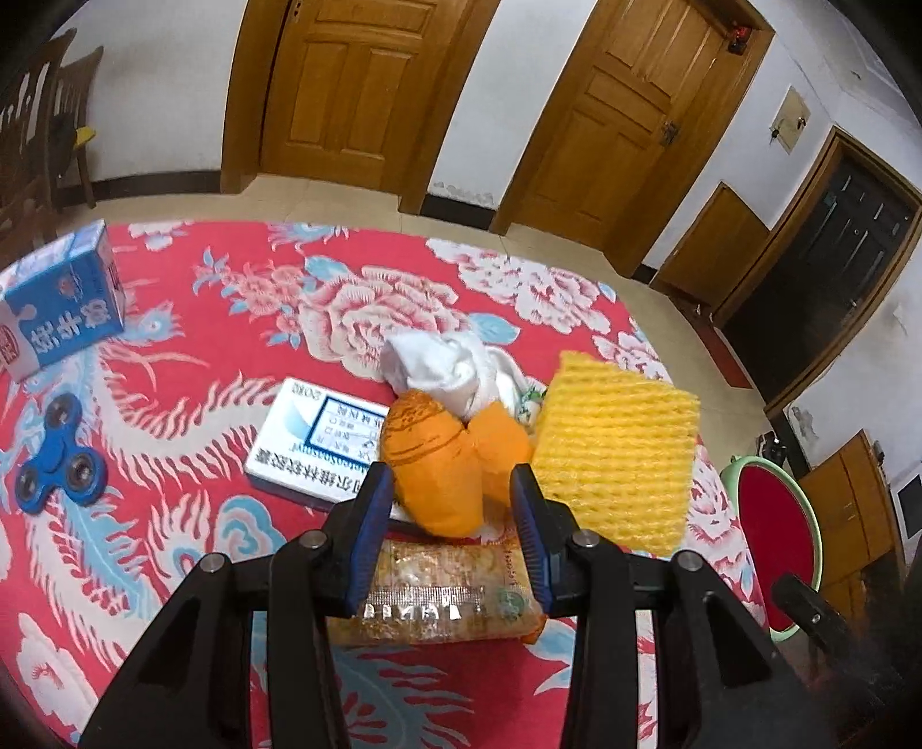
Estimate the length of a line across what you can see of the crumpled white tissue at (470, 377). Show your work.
Actual size: about 7.8 cm
Opposite edges: (384, 342), (520, 398)
Size in pixels = sqrt((520 - 384)^2 + (398 - 342)^2) = 147 px
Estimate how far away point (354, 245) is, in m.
0.266
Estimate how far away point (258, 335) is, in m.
0.182
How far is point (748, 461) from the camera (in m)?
0.314
